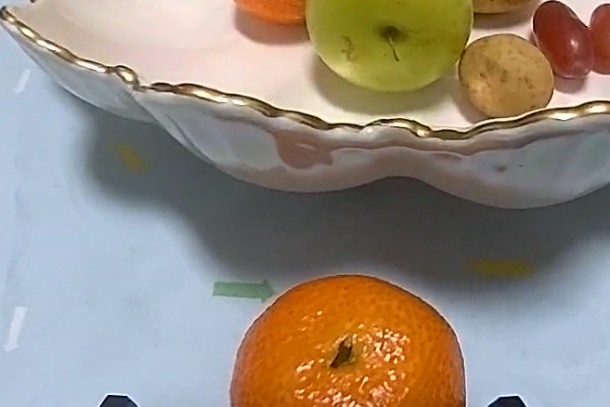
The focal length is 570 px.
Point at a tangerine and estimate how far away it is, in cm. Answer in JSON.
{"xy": [345, 385], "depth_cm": 9.7}
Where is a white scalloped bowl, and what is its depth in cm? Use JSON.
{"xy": [129, 16], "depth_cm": 17.7}
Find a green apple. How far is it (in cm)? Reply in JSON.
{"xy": [387, 3], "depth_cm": 13.9}
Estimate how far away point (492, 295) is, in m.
0.140
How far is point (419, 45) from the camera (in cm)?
14.5
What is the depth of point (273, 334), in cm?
10.6
